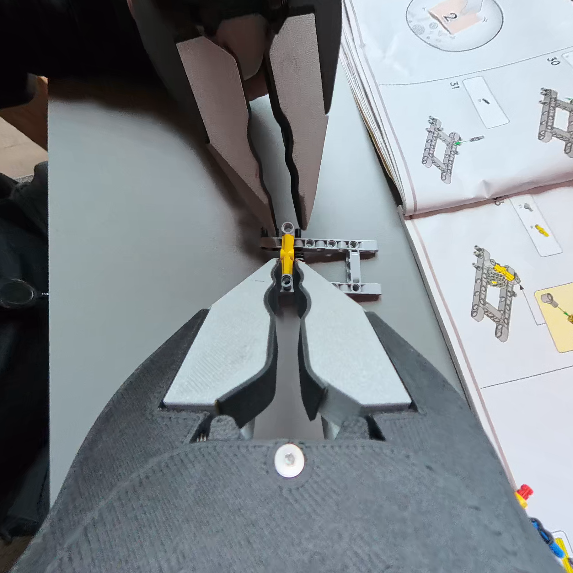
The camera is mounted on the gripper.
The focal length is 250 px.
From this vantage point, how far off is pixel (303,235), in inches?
About 7.7 inches.
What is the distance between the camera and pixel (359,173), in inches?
About 8.1 inches.
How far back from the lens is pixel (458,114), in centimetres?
About 20.4 centimetres.
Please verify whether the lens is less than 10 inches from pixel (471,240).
Yes.
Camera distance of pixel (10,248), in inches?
About 10.0 inches.
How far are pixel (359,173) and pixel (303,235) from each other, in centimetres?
About 7.1 centimetres.
